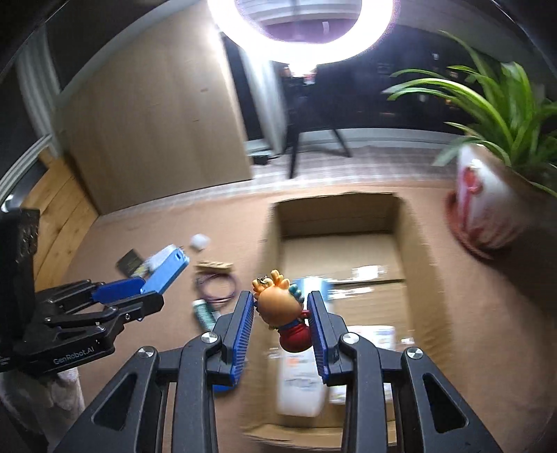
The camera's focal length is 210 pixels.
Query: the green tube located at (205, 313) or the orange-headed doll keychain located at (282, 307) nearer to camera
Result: the orange-headed doll keychain
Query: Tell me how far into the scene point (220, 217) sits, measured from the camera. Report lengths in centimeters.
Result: about 37.0 centimeters
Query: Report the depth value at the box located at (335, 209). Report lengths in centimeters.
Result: about 26.5 centimeters
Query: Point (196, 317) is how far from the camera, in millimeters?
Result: about 257 millimeters
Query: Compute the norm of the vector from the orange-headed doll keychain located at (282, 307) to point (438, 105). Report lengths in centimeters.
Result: about 61.8 centimeters
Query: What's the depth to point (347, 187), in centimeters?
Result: about 35.3 centimeters
